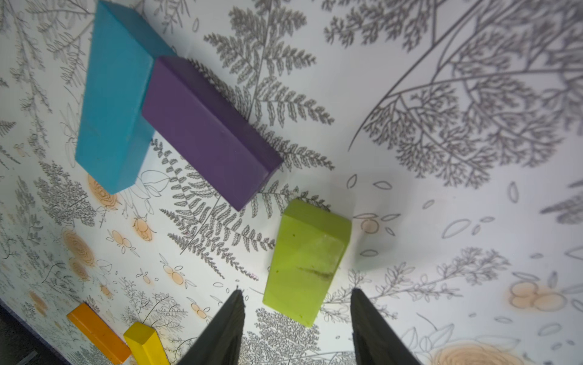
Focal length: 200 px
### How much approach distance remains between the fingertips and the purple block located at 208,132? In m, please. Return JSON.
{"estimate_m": 0.020}

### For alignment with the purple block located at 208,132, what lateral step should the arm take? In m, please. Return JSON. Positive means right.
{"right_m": -0.036}

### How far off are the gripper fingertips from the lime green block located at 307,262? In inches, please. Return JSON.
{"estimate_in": 0.7}

